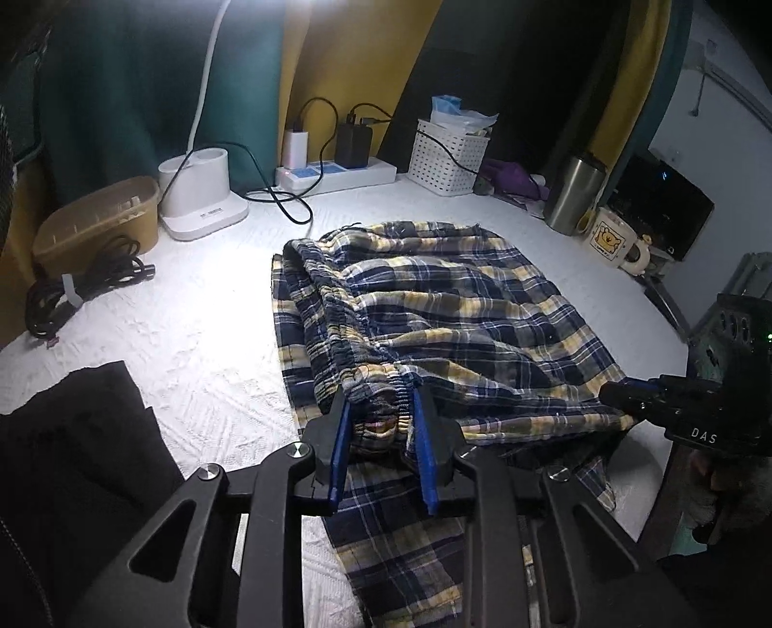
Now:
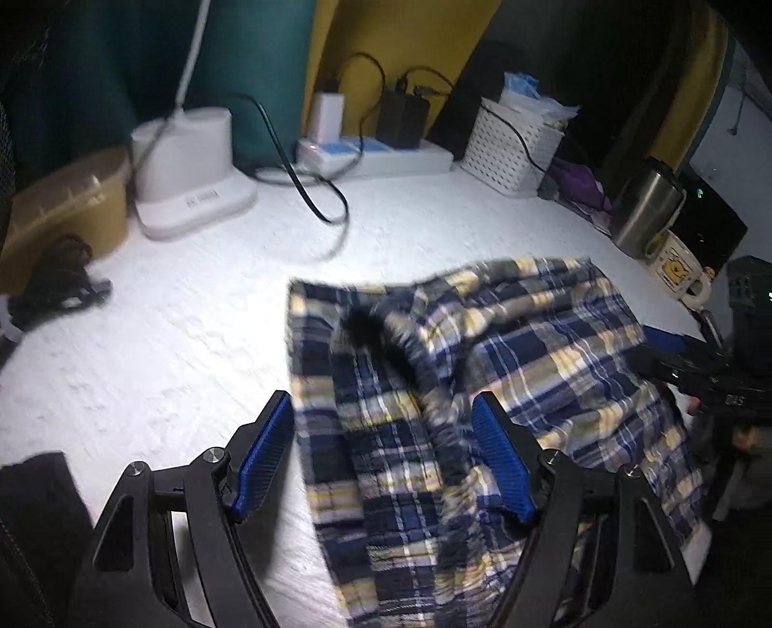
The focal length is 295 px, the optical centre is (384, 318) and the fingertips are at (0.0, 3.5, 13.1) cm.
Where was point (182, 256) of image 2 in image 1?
[201, 249]
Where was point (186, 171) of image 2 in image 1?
[199, 194]
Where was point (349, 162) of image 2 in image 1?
[313, 182]
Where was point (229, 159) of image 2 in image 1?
[227, 184]
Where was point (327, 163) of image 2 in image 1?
[296, 183]
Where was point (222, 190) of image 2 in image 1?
[224, 206]
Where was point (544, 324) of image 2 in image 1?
[430, 264]
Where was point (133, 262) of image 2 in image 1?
[166, 255]
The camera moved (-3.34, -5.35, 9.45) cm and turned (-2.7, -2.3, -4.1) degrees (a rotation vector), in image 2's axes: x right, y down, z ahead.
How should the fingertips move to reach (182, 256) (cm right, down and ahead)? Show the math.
Same point in image 1: (201, 249)
Lens distortion: too large to triangulate
Depth by eye ~ 16.3 cm
Right of the camera ~ -13.7 cm
Down from the camera ~ -4.2 cm
Offset = (right, down, depth) - fingertips = (-13.7, -4.2, 16.3) - (0.0, 3.5, 13.1) = (-13.7, -7.7, 3.2) cm
If I closed now, would that point be between the fingertips? no
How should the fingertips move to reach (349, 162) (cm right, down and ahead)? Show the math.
Same point in image 1: (313, 182)
Lens distortion: too large to triangulate
Depth by eye ~ 26.3 cm
Right of the camera ~ -3.4 cm
Down from the camera ~ -15.5 cm
Offset = (right, down, depth) - fingertips = (-3.4, -15.5, 26.3) - (0.0, 3.5, 13.1) = (-3.4, -19.0, 13.2) cm
If I closed now, would that point be between the fingertips? no
